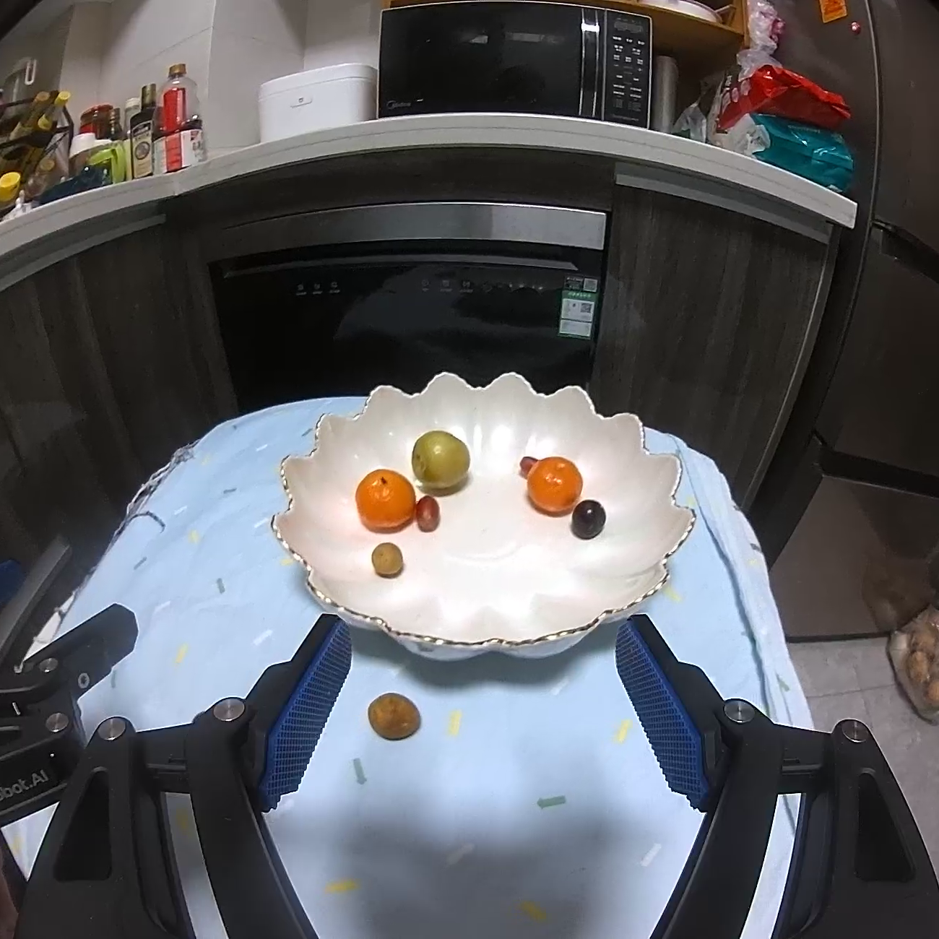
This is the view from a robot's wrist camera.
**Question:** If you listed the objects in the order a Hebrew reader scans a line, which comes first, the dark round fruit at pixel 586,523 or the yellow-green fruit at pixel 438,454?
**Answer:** the dark round fruit

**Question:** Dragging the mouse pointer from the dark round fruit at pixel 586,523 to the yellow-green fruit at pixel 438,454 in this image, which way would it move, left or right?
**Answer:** left

